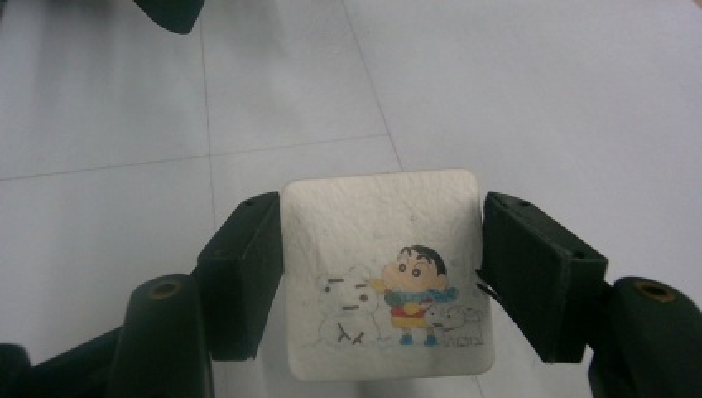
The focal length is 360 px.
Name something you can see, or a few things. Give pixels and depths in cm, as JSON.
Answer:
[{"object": "small white square packet", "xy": [386, 274], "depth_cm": 8.6}]

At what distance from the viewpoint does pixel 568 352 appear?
6.6 centimetres

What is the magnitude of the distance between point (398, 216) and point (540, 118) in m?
0.166

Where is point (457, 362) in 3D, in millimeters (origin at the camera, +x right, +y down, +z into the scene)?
(25, 38, 84)

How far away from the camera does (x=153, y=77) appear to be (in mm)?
193

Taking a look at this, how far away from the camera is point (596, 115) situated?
8.60 inches

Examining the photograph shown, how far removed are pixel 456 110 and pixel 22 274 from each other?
0.215m

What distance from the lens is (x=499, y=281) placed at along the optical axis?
0.082 metres

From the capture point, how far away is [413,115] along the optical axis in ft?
0.661

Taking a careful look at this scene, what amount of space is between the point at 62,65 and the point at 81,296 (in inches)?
5.09

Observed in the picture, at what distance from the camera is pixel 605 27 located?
0.264 m

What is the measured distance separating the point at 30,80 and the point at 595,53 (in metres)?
0.341

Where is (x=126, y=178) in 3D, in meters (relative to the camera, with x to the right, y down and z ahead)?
(-0.102, -0.009, 0.163)

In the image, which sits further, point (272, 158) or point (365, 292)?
point (272, 158)

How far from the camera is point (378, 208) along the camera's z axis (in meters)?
0.090

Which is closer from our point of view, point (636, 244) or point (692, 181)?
point (636, 244)

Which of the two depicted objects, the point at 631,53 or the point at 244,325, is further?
the point at 631,53

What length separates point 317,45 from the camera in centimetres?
22.0
